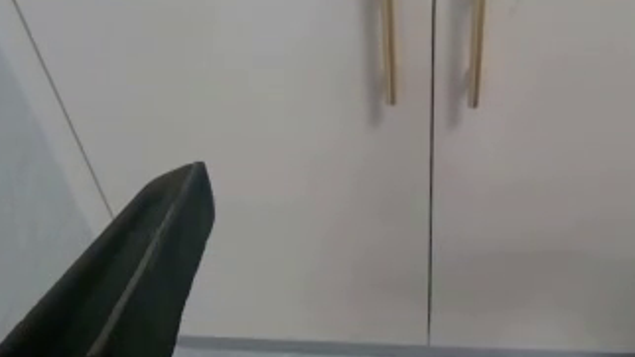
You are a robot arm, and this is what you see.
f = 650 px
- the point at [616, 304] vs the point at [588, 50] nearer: The point at [588, 50].
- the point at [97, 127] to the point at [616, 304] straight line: 0.703 m.
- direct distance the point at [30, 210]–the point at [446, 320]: 0.553 m.
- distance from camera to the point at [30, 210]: 0.754 m.
